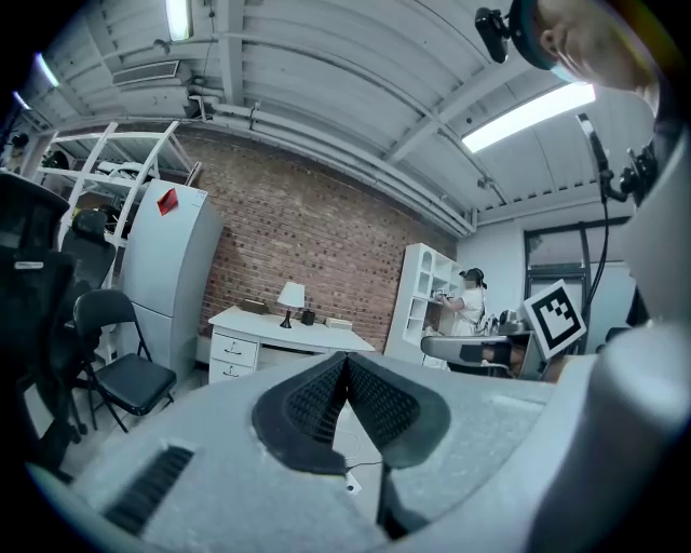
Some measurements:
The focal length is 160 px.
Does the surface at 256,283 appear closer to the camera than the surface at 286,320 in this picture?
No.

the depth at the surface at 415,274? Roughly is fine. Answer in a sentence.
It's roughly 184cm from the lens.

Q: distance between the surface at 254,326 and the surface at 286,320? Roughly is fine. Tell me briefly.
About 27cm, straight-line.

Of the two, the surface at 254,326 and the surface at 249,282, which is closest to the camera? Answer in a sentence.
The surface at 254,326 is closest.

